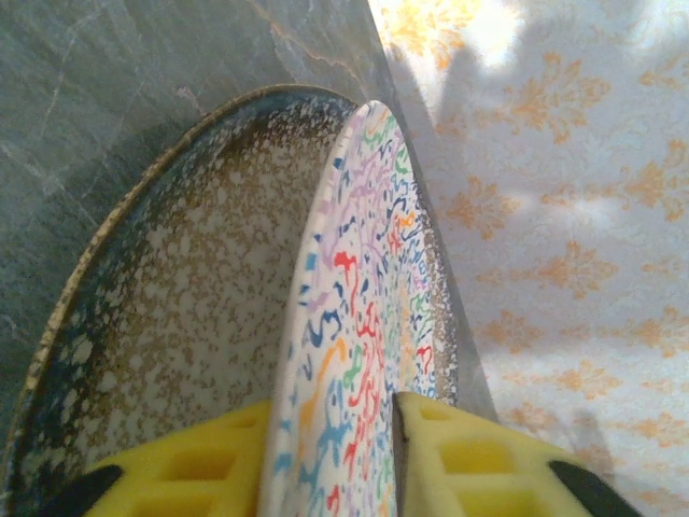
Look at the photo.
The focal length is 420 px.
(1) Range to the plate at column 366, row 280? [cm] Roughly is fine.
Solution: 12cm.
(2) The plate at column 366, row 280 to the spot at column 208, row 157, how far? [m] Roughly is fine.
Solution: 0.06m.
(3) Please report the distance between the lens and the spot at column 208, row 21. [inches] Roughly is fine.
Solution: 6in.
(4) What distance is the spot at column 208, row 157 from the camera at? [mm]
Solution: 120mm.
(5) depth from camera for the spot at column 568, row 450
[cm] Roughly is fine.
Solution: 49cm.
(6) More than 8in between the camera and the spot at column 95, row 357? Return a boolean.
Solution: False
